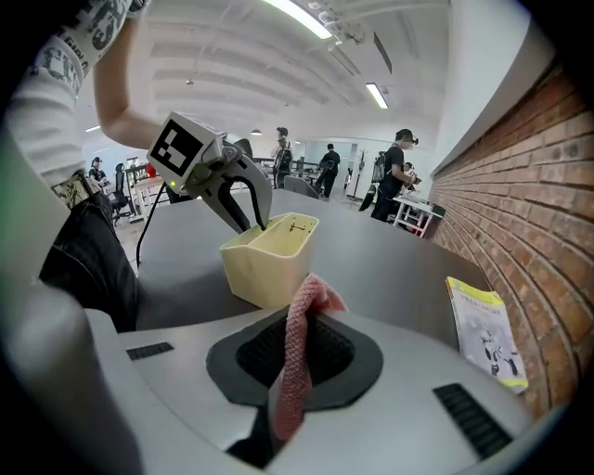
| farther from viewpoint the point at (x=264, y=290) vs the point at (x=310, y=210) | the point at (x=310, y=210) |
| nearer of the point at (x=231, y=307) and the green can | no green can in view |
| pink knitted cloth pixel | (x=300, y=343) |
